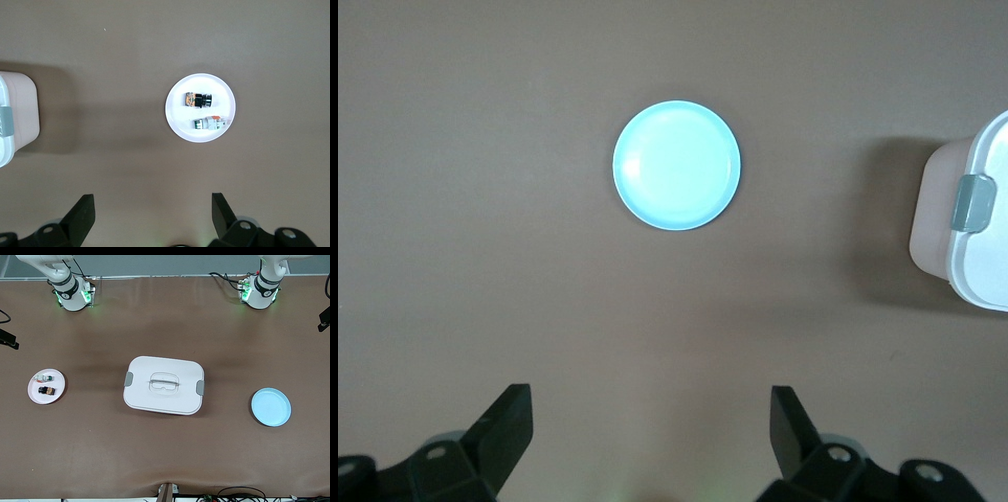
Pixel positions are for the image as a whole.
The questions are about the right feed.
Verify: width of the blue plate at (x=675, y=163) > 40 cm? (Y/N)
N
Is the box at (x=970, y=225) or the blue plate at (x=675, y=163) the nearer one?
the box
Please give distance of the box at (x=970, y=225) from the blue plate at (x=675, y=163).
around 38 cm
